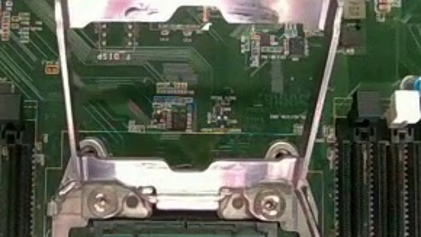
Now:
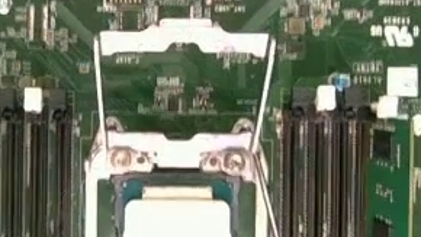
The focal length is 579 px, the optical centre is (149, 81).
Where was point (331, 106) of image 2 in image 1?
[414, 119]
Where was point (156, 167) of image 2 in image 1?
[154, 210]
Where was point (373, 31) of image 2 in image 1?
out of view
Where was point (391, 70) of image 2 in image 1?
out of view
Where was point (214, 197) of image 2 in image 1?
out of view
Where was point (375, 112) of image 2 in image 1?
out of view
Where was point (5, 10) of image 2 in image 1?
out of view
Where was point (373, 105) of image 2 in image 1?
out of view
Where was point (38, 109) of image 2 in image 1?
out of view
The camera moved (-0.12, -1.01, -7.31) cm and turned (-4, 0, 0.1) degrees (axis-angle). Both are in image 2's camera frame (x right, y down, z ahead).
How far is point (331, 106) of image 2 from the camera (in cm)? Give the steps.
Match in image 1: (414, 119)
Lens distortion: small
With the camera's turn undone = (414, 119) rotated by (4, 0, -0.1) degrees = (413, 78)
Disparity in x = 413 - 331 = 82 px
Pixels from centre = 413 - 149 = 264 px
Depth = (focal length × move right - pixels from centre × move ahead) / disparity = (579 × (-0.12) - 264 × (-7.31)) / 82 = (-69.48 - (-1929.84)) / 82 = 1860.36 / 82 = 22.7 cm
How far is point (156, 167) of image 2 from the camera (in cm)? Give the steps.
Match in image 1: (154, 210)
Lens distortion: small
With the camera's turn undone = (154, 210) rotated by (4, 0, -0.1) degrees = (154, 168)
Disparity in x = 154 - 156 = -2 px, too small to triangulate
Depth ≈ 23.8 cm
